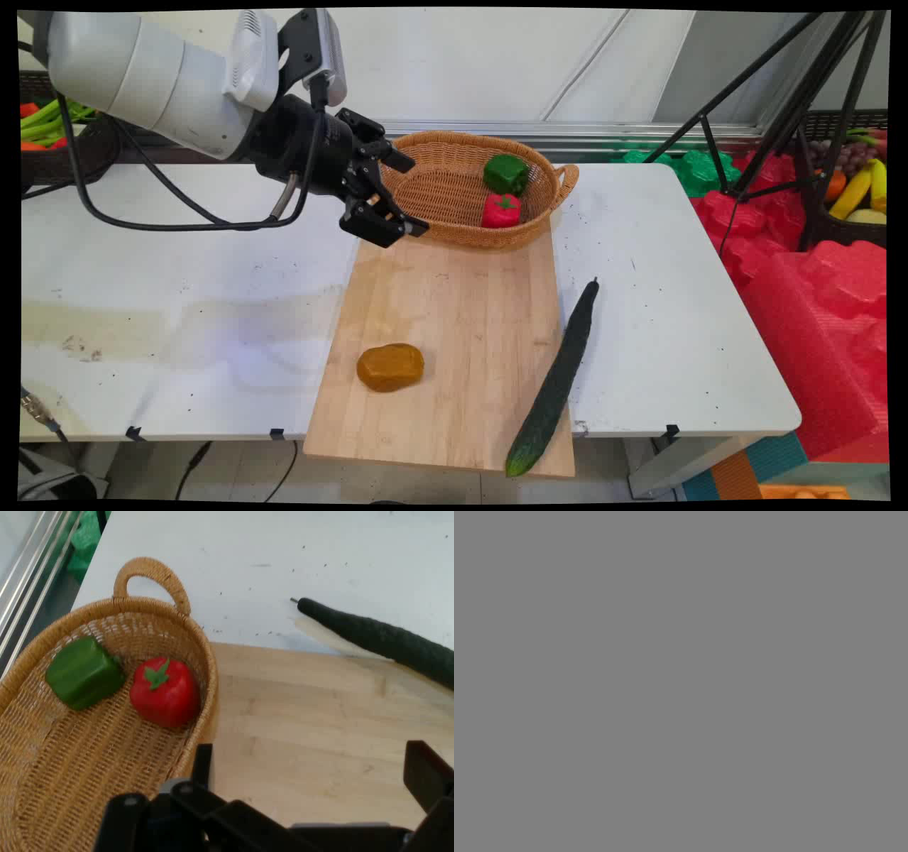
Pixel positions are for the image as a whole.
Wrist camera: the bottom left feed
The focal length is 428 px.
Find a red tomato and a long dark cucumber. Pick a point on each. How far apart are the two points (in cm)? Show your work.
Red tomato: pixel (165, 692), depth ≈ 47.2 cm
Long dark cucumber: pixel (384, 635), depth ≈ 47.9 cm
Difference in the image plane ≈ 25.1 cm
Depth difference = 47.9 - 47.2 = 0.7 cm
Straight-line distance = sqrt(difference in the image plane^2 + depth difference^2) = sqrt(25.1^2 + 0.7^2) = 25.1 cm
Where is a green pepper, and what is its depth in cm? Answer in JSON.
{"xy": [84, 673], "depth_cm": 51.0}
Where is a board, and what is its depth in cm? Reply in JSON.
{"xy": [304, 716], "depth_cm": 49.4}
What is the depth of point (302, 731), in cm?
48.7
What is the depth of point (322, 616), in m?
0.521
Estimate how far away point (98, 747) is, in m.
0.530
